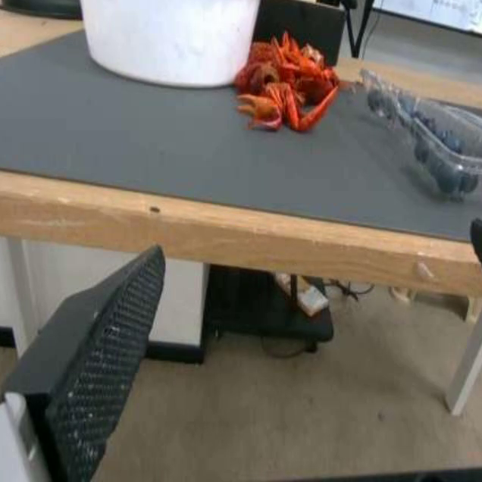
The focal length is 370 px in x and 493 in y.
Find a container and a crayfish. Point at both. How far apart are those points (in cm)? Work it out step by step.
Container: at (170, 18), depth ≈ 37.9 cm
Crayfish: at (273, 96), depth ≈ 37.7 cm
Offset in the image plane ≈ 12.4 cm
Depth offset = 37.9 - 37.7 = 0.2 cm
Total distance = √(offset in the image plane² + depth offset²) = √(12.4² + 0.2²) = 12.4 cm
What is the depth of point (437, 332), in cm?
149.1
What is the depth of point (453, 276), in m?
0.247
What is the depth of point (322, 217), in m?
0.252
